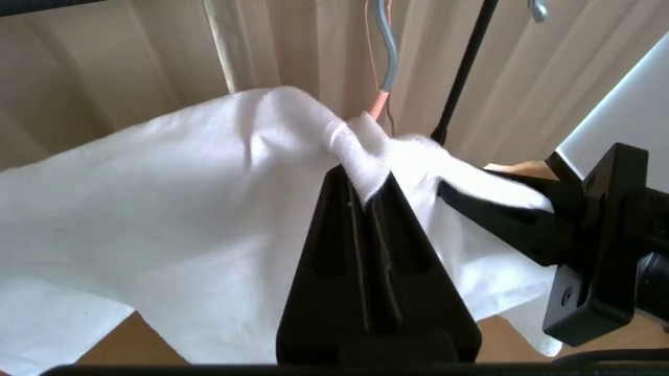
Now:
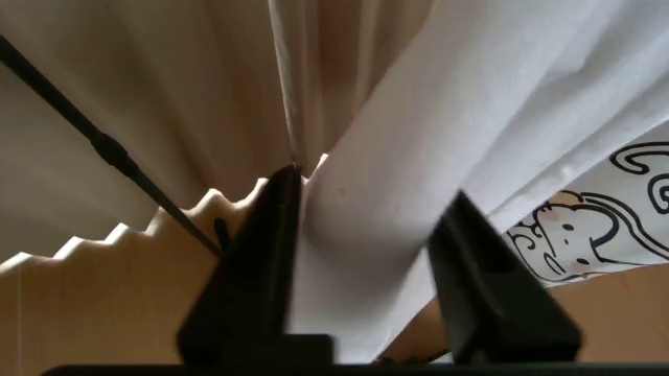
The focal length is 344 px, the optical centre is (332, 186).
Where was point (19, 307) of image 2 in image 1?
out of view
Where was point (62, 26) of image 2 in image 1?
[47, 120]
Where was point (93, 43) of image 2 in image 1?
[74, 132]
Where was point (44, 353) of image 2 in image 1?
out of view
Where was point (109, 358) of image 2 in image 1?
out of view
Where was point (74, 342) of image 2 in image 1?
out of view
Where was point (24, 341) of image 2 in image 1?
out of view
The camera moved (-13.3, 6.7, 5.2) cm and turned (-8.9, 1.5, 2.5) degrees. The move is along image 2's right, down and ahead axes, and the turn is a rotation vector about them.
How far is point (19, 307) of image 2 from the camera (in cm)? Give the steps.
Same point in image 1: out of view, so can't triangulate
Estimated depth ~ 123.1 cm
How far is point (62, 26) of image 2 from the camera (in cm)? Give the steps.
Same point in image 1: (47, 120)
Lens distortion: small
Corrected for the turn = (47, 120) rotated by (8.9, -1.5, -2.5) degrees = (15, 74)
Parallax in y = 74 - 26 = 48 px
Pixels from centre = 74 - 186 = -112 px
Depth = (focal length * move down - pixels from centre * move ahead) / parallax = (344 * 6.7 - (-112) * 5.2) / 48 = (2304.8 - (-582.4)) / 48 = 2887.2 / 48 = 60.1 cm
